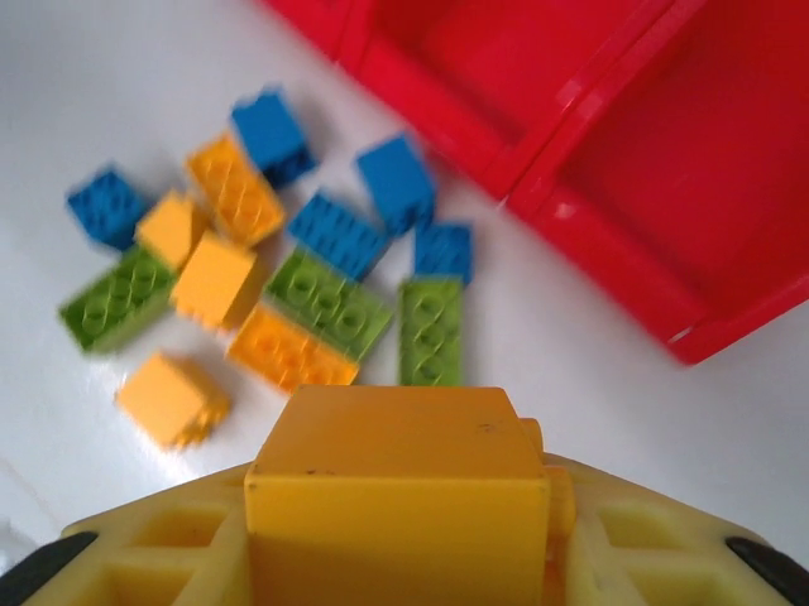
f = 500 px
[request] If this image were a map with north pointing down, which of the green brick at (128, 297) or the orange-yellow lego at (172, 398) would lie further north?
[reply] the orange-yellow lego
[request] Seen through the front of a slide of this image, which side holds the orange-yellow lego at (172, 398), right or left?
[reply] left
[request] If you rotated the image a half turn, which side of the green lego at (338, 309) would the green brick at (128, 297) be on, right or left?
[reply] right
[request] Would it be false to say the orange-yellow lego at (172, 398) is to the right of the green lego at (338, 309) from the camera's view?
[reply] yes
